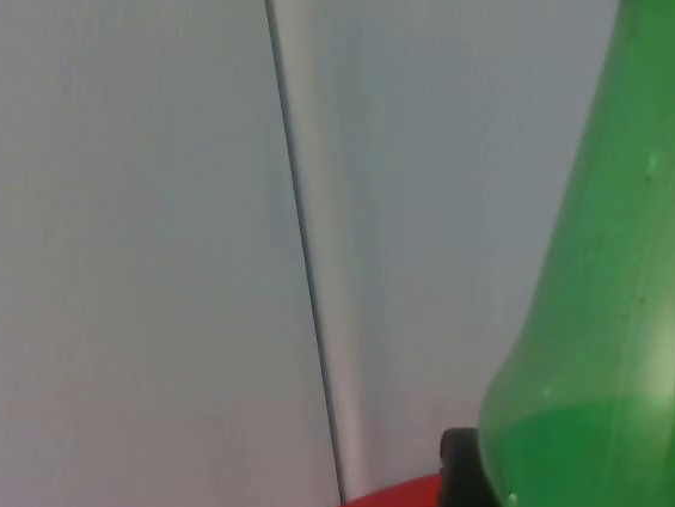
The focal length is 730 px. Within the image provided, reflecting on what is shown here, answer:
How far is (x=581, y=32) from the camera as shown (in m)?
0.29

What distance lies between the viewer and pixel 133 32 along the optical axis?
204mm

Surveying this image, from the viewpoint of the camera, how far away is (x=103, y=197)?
21.0 cm

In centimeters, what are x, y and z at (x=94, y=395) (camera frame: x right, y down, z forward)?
(-7.4, 4.3, 22.4)

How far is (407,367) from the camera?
0.943 ft

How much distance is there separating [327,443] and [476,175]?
0.384 ft

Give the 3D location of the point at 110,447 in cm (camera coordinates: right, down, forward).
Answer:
(-7.1, 6.1, 23.1)

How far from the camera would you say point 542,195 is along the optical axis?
30.3 cm

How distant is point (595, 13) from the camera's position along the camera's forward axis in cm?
29.3

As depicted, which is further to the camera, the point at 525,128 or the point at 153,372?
the point at 525,128

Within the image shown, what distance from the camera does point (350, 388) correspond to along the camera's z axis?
275mm

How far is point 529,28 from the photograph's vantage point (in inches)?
10.90

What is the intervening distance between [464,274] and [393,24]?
10.0cm

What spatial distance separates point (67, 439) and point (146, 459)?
2.7 cm

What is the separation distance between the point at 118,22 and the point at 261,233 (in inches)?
2.97

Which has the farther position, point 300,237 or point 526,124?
point 526,124

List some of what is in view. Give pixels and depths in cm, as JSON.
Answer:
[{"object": "grey partition wall", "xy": [121, 219], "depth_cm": 21.5}]

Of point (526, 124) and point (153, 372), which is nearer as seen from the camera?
point (153, 372)
